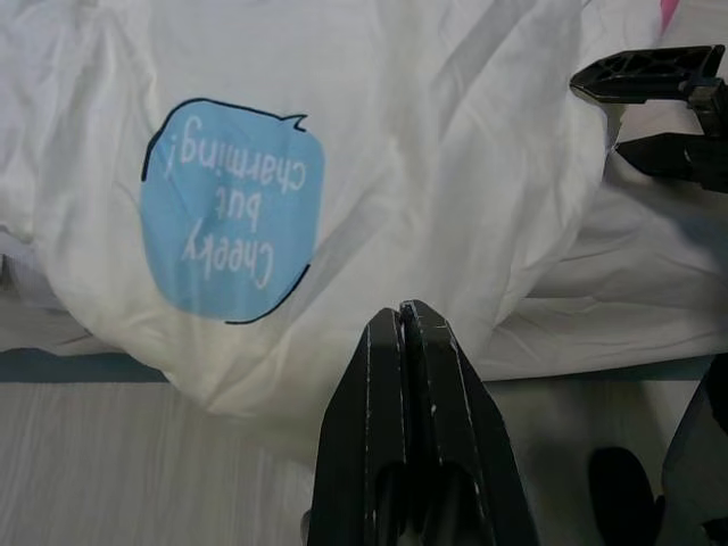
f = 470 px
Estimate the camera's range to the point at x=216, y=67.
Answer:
around 7.6 in
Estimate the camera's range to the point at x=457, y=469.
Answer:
around 2.5 in
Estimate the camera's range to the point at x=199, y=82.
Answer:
around 7.4 in
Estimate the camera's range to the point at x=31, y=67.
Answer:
around 6.9 in
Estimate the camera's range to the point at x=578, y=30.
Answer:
around 9.0 in
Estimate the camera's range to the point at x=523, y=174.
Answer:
around 7.9 in
